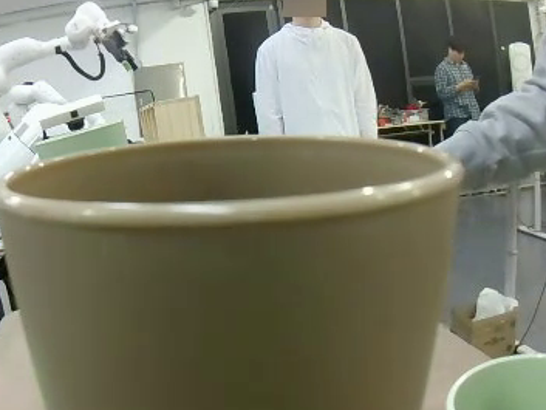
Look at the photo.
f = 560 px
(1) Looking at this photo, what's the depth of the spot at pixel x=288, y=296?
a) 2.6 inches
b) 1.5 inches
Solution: a
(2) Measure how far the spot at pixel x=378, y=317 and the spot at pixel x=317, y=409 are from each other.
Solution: 0.6 inches
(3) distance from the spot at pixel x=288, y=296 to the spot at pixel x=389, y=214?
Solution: 0.6 inches
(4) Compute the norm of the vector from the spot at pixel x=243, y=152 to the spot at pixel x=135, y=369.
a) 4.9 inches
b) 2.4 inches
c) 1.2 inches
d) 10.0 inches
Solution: b
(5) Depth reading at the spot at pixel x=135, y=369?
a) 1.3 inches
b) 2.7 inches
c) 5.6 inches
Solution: b
